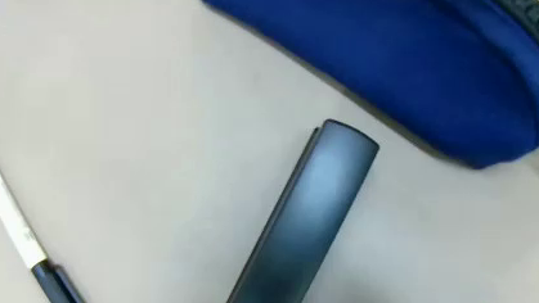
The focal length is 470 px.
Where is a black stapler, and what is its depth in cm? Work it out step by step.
Location: (302, 236)
Endpoints: (266, 221), (327, 252)
Span in pixels = √((327 − 266)² + (252 − 221)²) = 68 px
Actual span ≈ 3.0 cm
Distance = focal length × actual span ÷ span in pixels = 470 × 3.0 ÷ 68 = 20.7 cm
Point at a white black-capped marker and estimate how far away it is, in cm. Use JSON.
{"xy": [31, 239], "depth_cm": 22.6}
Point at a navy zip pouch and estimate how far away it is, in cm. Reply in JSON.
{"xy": [385, 19], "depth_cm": 21.8}
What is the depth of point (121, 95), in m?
0.243
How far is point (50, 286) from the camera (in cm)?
22.0
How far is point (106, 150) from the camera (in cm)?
24.0
